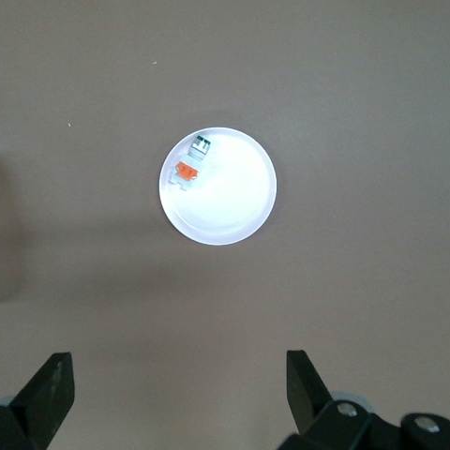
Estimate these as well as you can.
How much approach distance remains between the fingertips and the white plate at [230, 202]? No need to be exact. about 43 cm
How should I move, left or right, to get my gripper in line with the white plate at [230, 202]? right
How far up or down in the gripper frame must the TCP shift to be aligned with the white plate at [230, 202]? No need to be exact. up 5 cm
